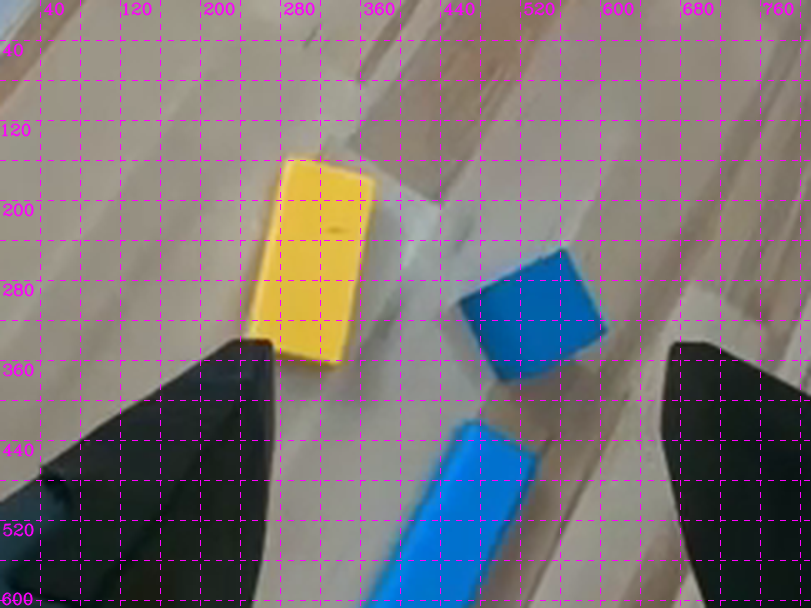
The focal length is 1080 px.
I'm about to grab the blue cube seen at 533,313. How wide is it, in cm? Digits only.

4.0

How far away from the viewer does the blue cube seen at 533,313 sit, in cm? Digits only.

32.9

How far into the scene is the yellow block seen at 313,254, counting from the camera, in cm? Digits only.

33.1

